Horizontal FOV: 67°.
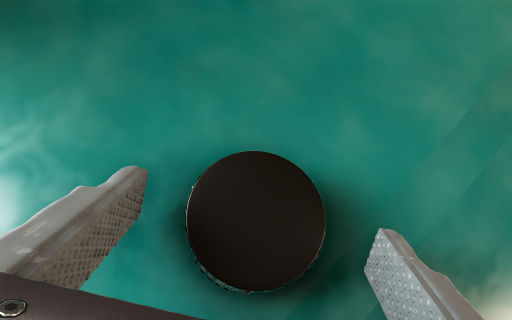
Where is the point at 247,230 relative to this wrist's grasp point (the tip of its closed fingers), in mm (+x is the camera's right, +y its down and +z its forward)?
(-5, 3, -9)

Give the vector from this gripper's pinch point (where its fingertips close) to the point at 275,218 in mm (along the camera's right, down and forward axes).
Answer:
(8, -2, -5)

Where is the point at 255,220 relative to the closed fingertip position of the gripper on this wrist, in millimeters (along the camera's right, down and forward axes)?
(-2, -2, -6)

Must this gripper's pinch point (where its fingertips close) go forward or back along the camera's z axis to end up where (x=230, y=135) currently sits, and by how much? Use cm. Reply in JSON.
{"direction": "forward", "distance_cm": 4.3}

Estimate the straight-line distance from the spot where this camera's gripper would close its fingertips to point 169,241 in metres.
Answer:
0.051

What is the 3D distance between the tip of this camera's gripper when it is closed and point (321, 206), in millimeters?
31

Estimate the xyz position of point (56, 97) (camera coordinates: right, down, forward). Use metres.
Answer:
(-0.114, -0.036, 0.220)

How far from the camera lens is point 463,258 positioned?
220 millimetres

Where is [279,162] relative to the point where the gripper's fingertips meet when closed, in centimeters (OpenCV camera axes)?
(1.0, -2.8, 0.6)

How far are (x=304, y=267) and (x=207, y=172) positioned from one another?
0.062 meters

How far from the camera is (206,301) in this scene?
193 mm

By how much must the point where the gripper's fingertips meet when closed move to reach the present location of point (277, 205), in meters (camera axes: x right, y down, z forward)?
(0.009, -0.008, -0.002)

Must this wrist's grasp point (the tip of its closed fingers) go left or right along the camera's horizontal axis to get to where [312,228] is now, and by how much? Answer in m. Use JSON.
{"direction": "right", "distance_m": 0.025}

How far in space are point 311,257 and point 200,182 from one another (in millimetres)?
61

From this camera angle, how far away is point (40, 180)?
20.2cm

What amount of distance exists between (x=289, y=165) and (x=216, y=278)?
0.207 feet

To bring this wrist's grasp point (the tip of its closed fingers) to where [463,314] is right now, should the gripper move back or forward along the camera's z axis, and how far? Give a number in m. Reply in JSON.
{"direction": "back", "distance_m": 0.064}

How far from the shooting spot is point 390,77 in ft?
0.848

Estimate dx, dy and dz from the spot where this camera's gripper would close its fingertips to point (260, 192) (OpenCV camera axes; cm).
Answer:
(0.1, -1.4, -0.1)

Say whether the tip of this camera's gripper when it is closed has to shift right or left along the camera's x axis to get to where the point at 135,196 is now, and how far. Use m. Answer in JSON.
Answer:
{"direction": "left", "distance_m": 0.053}
